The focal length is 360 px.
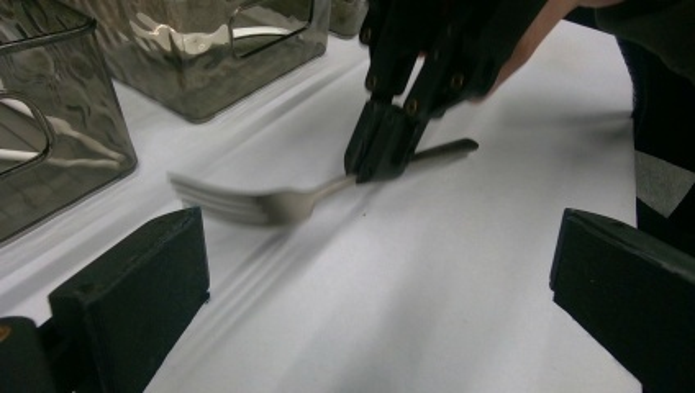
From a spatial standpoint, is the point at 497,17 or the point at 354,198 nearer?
the point at 497,17

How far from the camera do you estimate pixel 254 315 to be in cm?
15.1

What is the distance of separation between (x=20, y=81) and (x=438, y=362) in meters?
0.20

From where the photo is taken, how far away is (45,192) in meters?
0.16

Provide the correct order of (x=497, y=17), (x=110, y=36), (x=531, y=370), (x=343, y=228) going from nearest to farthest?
(x=497, y=17), (x=531, y=370), (x=343, y=228), (x=110, y=36)

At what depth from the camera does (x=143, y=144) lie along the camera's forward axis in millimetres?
209

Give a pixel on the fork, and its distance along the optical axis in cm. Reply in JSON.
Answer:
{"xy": [271, 203], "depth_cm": 17.9}

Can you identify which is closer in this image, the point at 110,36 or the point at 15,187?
the point at 15,187

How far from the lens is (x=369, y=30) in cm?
16.8

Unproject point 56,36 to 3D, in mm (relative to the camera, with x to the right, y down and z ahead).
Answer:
(-112, -62, 136)

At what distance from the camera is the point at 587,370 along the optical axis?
0.15 m

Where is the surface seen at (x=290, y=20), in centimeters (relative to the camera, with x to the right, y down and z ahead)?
(-4.2, -13.1, 26.3)

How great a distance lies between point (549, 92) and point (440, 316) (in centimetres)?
26.7

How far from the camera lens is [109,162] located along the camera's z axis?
18.0cm

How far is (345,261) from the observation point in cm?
17.5

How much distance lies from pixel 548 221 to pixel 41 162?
0.26m

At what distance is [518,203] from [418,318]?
0.355ft

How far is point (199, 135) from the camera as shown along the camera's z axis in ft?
0.73
